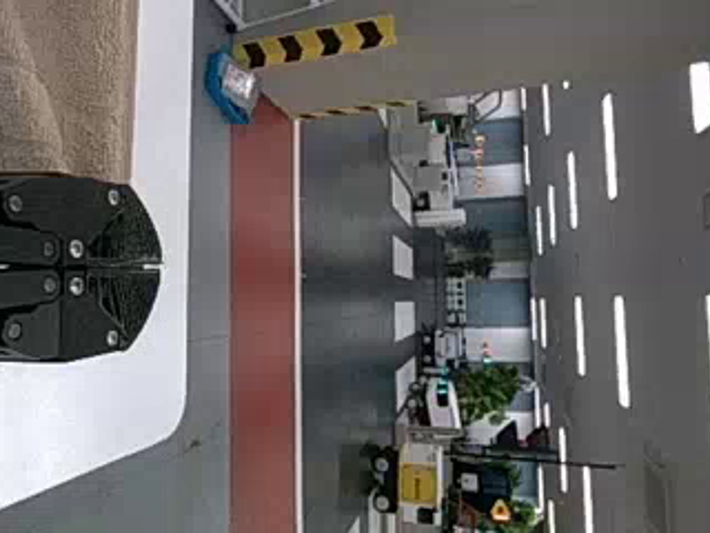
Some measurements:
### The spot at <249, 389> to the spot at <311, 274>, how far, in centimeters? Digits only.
118.7

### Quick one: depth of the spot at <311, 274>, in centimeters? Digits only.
342.1

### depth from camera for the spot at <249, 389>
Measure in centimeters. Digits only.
240.2

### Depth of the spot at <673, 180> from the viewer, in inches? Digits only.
166.1

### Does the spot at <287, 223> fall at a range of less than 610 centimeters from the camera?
yes

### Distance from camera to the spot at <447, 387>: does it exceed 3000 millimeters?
yes

